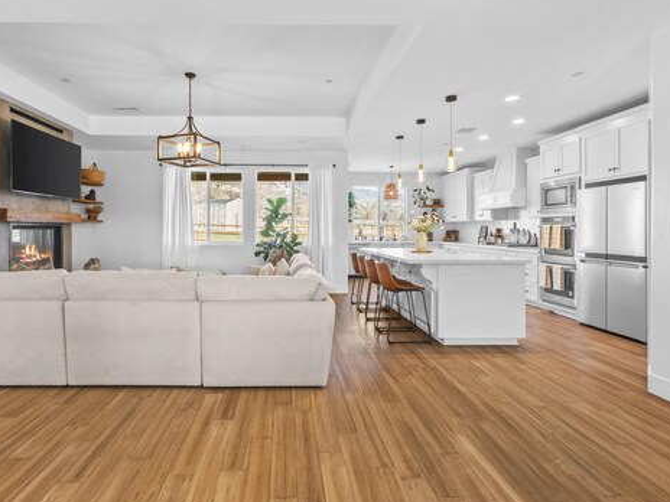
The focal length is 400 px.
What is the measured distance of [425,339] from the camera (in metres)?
4.31

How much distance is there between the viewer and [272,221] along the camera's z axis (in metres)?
7.08

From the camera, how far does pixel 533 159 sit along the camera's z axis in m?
6.52

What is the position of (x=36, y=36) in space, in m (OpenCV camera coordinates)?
(-2.58, -1.85, 3.07)

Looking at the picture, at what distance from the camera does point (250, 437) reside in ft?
7.27

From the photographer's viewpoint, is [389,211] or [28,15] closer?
[28,15]

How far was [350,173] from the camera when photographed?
32.7 ft

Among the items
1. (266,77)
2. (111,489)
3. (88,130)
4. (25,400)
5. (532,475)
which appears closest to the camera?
(111,489)

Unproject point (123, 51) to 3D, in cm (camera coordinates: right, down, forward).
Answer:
(-199, -187, 343)

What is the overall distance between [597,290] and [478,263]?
73.1 inches

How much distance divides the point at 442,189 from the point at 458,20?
748 centimetres

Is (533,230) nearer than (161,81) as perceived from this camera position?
No

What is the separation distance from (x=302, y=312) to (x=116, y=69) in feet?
10.7

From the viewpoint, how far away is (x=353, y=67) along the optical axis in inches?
159

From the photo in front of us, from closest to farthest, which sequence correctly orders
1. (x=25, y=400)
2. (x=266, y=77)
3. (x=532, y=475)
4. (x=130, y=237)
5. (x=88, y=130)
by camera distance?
(x=532, y=475), (x=25, y=400), (x=266, y=77), (x=88, y=130), (x=130, y=237)

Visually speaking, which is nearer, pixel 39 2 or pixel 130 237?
pixel 39 2

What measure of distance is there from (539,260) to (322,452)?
197 inches

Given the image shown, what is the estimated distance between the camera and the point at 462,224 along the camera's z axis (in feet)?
31.2

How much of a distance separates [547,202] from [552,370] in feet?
10.0

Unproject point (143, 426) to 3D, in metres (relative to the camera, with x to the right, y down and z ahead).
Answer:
(-1.13, 1.02, 2.27)

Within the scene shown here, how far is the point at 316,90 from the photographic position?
4.67m

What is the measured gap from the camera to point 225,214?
7.13m

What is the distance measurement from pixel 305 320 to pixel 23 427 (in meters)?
1.81
